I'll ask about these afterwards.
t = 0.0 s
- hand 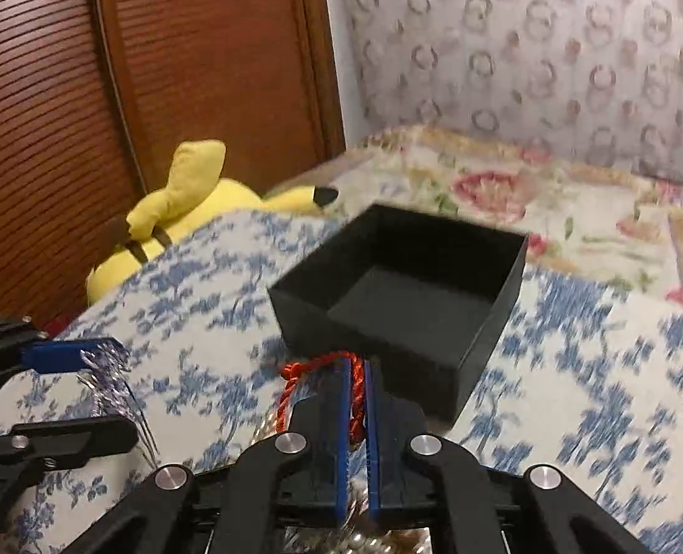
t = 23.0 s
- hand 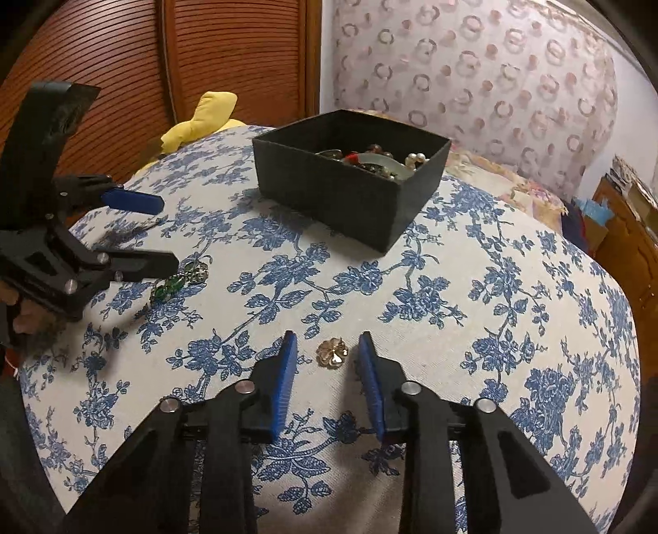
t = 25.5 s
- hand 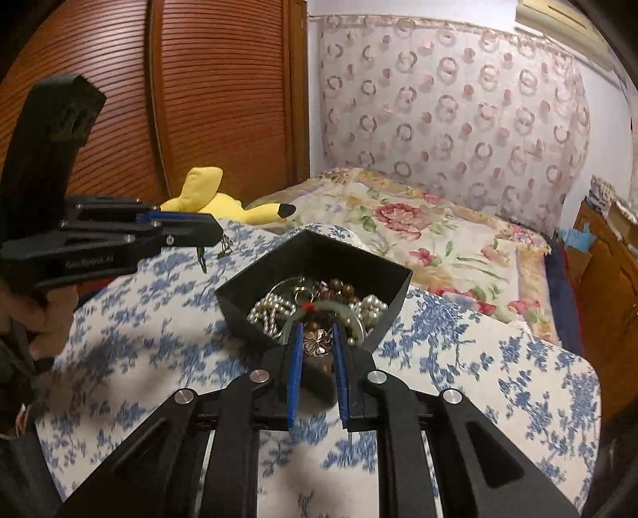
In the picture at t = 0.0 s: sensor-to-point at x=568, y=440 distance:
17 cm.
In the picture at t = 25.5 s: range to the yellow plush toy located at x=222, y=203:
67 cm.
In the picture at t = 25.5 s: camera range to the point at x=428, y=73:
127 cm.
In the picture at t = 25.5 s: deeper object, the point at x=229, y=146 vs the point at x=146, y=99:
The point at x=229, y=146.
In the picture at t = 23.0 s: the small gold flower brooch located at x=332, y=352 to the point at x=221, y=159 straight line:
28 cm.
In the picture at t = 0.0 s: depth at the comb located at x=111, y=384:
14 cm.
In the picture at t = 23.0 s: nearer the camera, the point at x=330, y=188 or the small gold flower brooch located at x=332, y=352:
The small gold flower brooch located at x=332, y=352.
